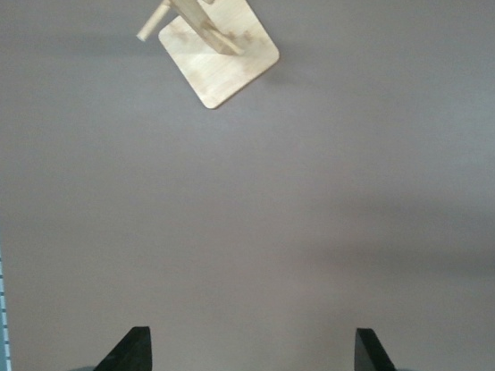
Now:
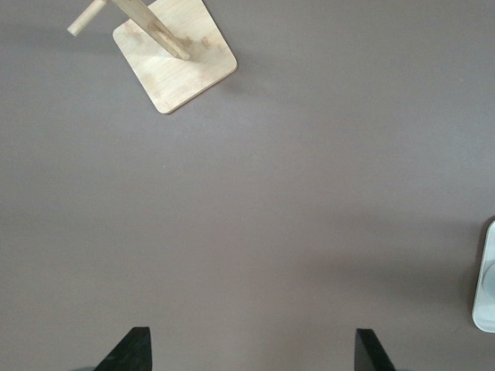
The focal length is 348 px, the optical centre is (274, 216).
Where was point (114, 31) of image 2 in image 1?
[160, 33]
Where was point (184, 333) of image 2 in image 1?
[240, 318]
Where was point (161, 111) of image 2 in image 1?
[208, 106]
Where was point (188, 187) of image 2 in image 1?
[238, 178]
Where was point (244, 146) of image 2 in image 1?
[289, 134]
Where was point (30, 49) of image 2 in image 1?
[83, 57]
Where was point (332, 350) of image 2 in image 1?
[384, 328]
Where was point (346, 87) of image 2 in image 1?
[387, 69]
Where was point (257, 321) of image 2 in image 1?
[310, 303]
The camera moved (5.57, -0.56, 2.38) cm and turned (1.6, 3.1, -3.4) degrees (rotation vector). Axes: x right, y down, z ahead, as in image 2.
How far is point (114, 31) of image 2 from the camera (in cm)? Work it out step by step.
In image 1: (160, 33)
Lens distortion: small
Corrected for the turn = (160, 33) rotated by (-1.6, -3.1, 3.4) degrees = (152, 35)
Parallax in x = 152 − 114 = 38 px
Pixels from centre = 152 − 274 = -122 px
Depth = (focal length × move right − pixels from centre × move ahead) ÷ parallax = (348 × 5.57 − (-122) × 2.38) ÷ 38 = (1938.36 − (-290.36)) ÷ 38 = 2228.72 ÷ 38 = 58.7 cm
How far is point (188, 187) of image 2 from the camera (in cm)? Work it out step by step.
In image 1: (238, 178)
Lens distortion: small
Corrected for the turn = (238, 178) rotated by (-1.6, -3.1, 3.4) degrees = (221, 185)
Parallax in x = 221 − 188 = 33 px
Pixels from centre = 221 − 274 = -53 px
Depth = (focal length × move right − pixels from centre × move ahead) ÷ parallax = (348 × 5.57 − (-53) × 2.38) ÷ 33 = (1938.36 − (-126.14)) ÷ 33 = 2064.5 ÷ 33 = 62.6 cm
